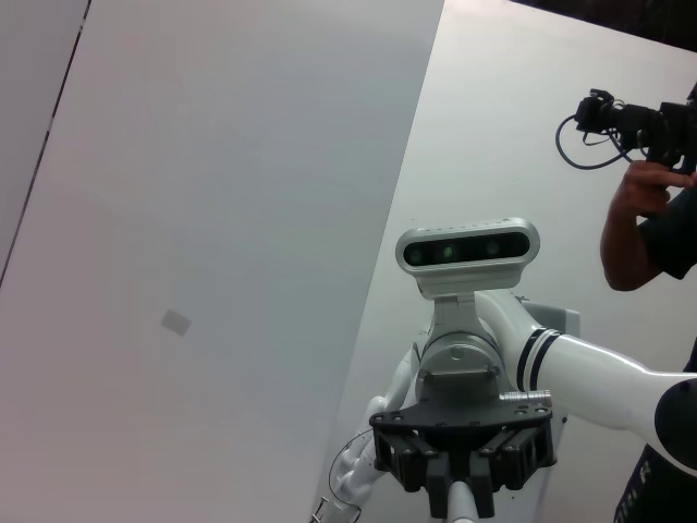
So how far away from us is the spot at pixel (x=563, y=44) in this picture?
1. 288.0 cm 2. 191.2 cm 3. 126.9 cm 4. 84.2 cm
1
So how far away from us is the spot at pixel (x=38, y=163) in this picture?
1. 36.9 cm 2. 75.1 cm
2
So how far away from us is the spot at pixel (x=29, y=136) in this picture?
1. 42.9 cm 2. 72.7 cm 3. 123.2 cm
2
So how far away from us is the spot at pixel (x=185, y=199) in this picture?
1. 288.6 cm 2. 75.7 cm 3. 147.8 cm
2
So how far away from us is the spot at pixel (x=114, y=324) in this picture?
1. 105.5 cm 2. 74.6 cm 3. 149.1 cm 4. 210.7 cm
2
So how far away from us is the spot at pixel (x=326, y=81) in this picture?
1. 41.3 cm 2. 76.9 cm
2
